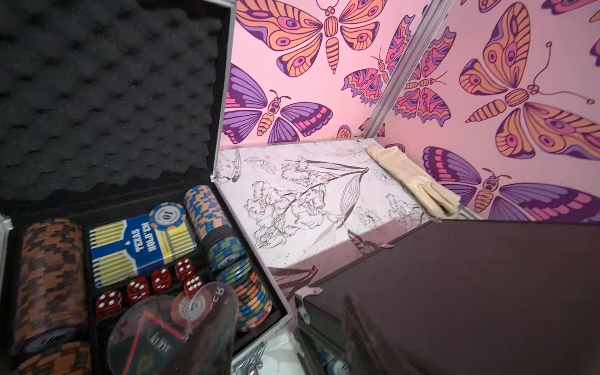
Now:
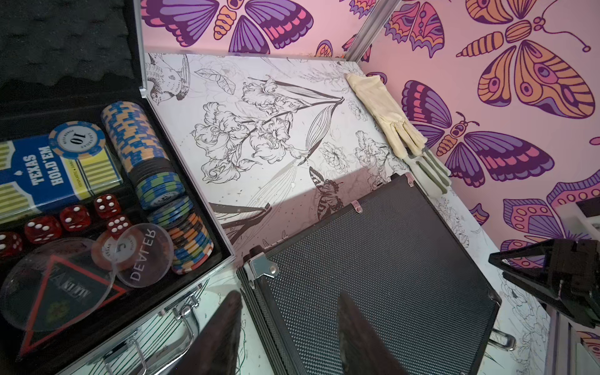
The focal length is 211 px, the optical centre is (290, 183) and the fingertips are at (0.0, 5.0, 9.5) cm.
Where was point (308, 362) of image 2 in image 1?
out of view
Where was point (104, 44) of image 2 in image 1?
[193, 148]
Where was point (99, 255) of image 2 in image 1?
[176, 313]
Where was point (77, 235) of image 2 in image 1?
[162, 293]
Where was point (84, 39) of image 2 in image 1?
[183, 146]
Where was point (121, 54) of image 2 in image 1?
[202, 153]
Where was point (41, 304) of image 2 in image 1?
[134, 356]
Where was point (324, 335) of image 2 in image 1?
out of view
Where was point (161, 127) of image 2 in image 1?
[224, 202]
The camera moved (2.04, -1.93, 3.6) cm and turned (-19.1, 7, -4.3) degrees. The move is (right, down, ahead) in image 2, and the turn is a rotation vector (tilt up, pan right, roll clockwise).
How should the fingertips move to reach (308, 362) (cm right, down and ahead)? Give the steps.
Match in image 1: out of view, so can't triangulate
Depth ≈ 17.9 cm
Right of the camera ≈ 1.5 cm
Down from the camera ≈ 14.2 cm
From the fingertips = (right, down, depth) - fingertips = (1.5, 14.2, 17.9) - (0.0, 5.0, 9.5) = (1.5, 9.2, 8.4) cm
Between the fingers? no
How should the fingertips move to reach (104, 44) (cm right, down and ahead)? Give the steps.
Match in image 1: (193, 148)
Lens distortion: small
With the camera's turn undone = (193, 148) rotated by (19.1, -7, 4.3) degrees = (150, 52)
Shift in x = 150 - 104 = 46 px
Pixels from centre = 150 - 290 = -140 px
Depth = (focal length * move right - pixels from centre * move ahead) / shift = (211 * 2.04 - (-140) * 3.6) / 46 = (430.44 - (-504)) / 46 = 934.44 / 46 = 20.3 cm
Right of the camera ≈ -18.0 cm
Down from the camera ≈ -12.6 cm
From the fingertips = (right, down, depth) - fingertips = (-18.0, -12.6, 20.3) - (0.0, 5.0, 9.5) = (-18.0, -17.6, 10.8) cm
Between the fingers? no
